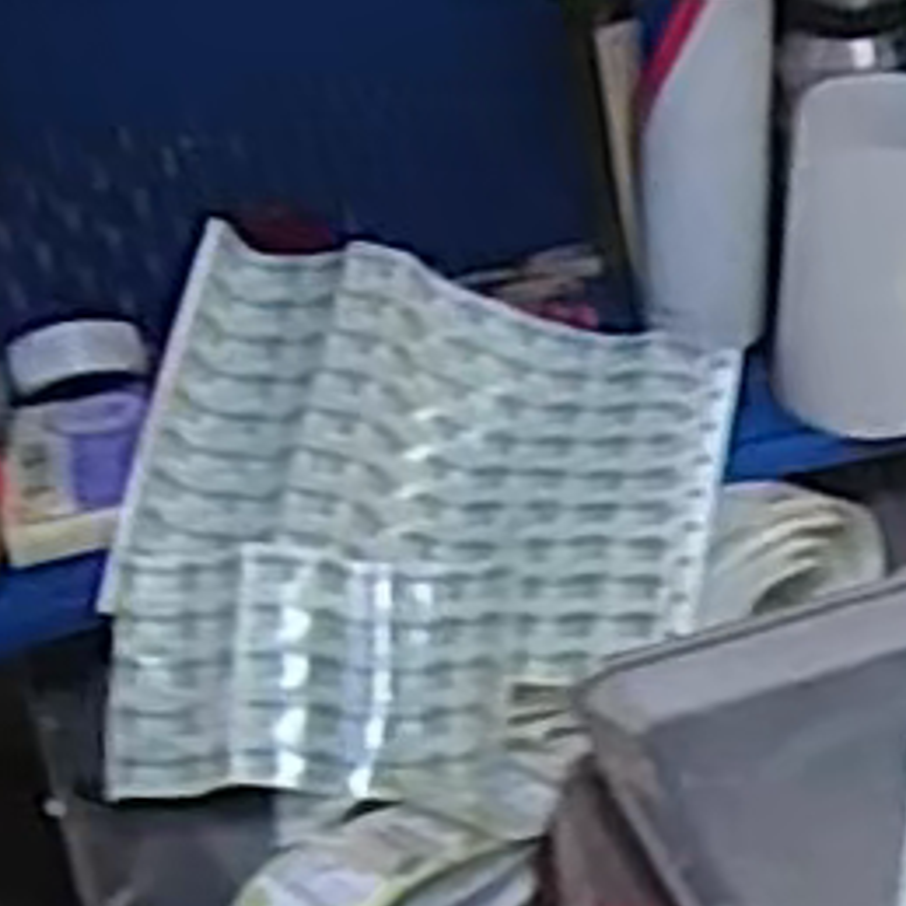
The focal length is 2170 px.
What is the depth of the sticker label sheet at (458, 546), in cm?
96.9
